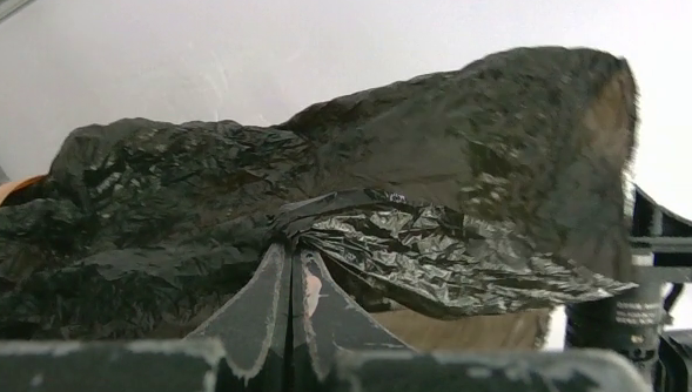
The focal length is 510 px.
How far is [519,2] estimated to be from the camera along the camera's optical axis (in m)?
0.686

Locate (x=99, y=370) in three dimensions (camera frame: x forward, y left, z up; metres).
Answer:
(0.031, 0.016, -0.011)

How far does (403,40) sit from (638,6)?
12.20 inches

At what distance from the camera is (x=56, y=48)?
65.6 centimetres

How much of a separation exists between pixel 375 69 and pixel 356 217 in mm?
578

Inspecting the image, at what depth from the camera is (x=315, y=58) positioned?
68.9cm

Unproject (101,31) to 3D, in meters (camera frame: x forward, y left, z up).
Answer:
(0.656, 0.333, 0.225)

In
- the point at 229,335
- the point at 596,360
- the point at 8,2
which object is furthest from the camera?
the point at 8,2

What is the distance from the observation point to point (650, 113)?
73.5 centimetres

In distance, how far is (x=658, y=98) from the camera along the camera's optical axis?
73.0 centimetres

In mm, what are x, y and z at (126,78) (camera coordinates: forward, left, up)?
(675, 306, 164)

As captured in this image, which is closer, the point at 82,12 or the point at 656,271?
the point at 656,271

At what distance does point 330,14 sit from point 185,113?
24.2 centimetres

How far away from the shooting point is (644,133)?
0.741 m

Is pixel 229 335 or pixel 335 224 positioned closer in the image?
pixel 229 335

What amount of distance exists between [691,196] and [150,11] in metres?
0.804

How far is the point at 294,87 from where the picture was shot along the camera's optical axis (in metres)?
0.697

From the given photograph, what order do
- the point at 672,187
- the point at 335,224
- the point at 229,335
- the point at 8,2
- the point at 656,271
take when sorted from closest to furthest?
the point at 229,335, the point at 335,224, the point at 656,271, the point at 8,2, the point at 672,187

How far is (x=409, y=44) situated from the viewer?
0.692m

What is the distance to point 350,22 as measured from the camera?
0.680 meters

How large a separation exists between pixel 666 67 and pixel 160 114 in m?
0.696

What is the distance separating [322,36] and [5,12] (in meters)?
0.426

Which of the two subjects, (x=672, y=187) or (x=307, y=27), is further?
(x=672, y=187)
